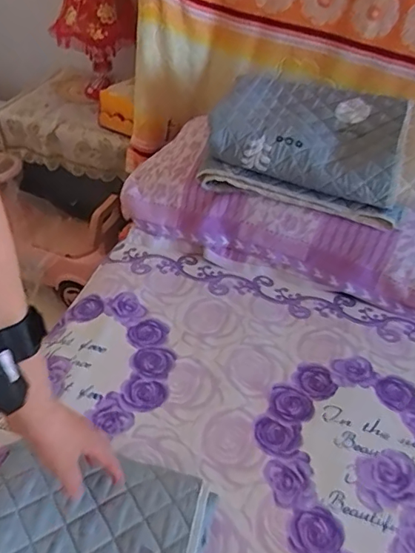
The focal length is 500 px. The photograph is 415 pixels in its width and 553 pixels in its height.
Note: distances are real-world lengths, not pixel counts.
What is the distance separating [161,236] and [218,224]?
11.9 cm

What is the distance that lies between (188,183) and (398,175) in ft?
1.244

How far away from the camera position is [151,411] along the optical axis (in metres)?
0.745

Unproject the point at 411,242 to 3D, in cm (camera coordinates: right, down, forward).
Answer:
(36.3, -6.1, 89.0)

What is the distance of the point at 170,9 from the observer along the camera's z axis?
1051 millimetres

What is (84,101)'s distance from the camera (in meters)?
1.508

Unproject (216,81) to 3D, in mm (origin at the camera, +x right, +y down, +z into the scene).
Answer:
(20, -468, 1186)

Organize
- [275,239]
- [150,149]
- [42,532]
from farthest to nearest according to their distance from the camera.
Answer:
[150,149], [275,239], [42,532]

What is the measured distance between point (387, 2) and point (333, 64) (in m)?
0.185

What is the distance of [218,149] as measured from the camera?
90.9 centimetres

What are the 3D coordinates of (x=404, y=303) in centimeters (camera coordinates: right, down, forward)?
(35.8, 4.9, 91.2)

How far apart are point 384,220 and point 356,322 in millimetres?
186

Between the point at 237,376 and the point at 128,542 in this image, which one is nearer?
the point at 128,542

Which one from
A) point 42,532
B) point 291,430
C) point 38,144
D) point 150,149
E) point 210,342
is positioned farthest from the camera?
point 38,144

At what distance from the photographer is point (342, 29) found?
979 millimetres

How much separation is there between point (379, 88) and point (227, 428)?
74.5 cm

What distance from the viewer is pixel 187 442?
2.334ft

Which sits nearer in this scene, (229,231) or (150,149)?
(229,231)

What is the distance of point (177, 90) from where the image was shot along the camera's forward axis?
114.1 cm

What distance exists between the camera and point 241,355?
0.822 m

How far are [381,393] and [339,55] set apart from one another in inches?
26.85

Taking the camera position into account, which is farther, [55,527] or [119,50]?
[119,50]

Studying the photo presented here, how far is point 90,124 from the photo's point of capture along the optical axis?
134.6 centimetres
